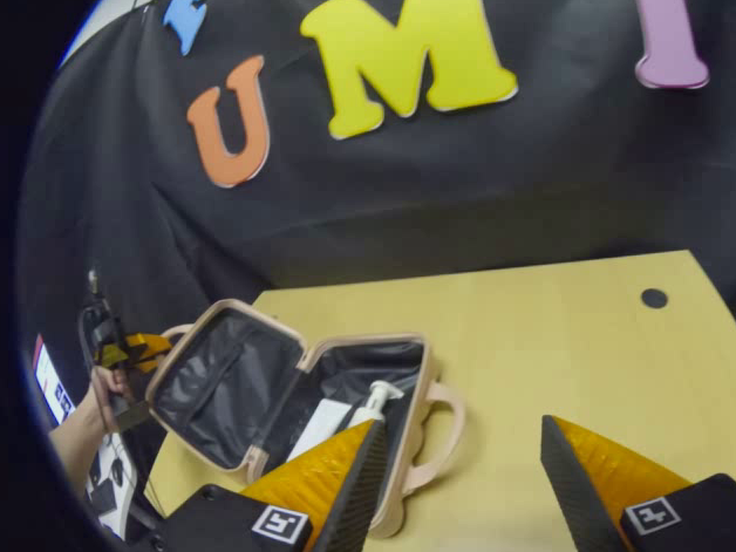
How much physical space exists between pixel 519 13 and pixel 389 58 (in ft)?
0.782

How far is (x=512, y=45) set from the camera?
0.495 m

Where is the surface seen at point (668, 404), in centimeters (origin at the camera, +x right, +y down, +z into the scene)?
(39.9, 19.8, 37.7)

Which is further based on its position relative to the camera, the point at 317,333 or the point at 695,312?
the point at 317,333

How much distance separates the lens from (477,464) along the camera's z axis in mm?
443

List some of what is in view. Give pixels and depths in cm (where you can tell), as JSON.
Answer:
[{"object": "white tube", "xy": [320, 423]}, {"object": "desk", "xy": [599, 360], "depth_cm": 49.7}, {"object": "white pump bottle", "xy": [372, 400]}, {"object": "suitcase", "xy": [259, 395]}]

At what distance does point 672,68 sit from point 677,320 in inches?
19.50

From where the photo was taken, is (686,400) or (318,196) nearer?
(686,400)

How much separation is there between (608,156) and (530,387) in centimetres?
47.3

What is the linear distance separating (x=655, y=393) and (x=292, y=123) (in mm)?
834

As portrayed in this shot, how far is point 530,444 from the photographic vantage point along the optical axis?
435mm

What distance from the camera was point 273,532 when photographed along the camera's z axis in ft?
0.229

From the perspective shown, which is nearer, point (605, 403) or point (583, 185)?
point (605, 403)

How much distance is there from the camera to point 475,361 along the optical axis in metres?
0.604

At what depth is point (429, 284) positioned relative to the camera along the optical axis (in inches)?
32.75

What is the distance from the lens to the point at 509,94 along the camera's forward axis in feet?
1.817

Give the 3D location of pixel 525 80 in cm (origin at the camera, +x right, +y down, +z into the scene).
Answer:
(23.8, -37.7, 52.6)

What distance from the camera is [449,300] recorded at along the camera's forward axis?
763mm
